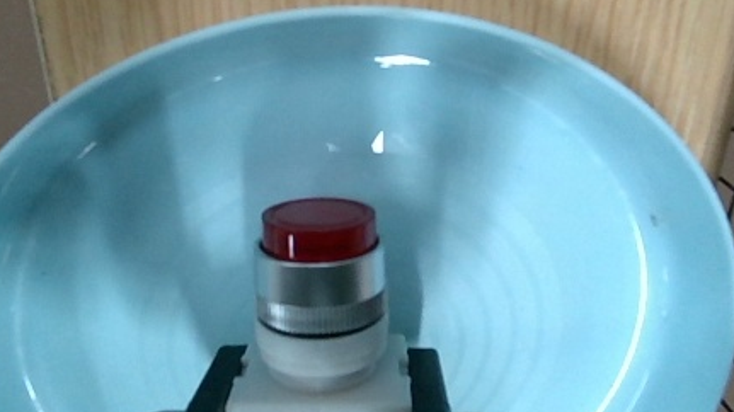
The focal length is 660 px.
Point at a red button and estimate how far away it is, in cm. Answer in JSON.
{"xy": [319, 228], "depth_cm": 12.6}
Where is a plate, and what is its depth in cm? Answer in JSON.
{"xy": [554, 227], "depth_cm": 15.5}
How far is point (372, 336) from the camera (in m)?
0.132
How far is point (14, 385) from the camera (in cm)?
14.9
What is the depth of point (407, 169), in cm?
14.8
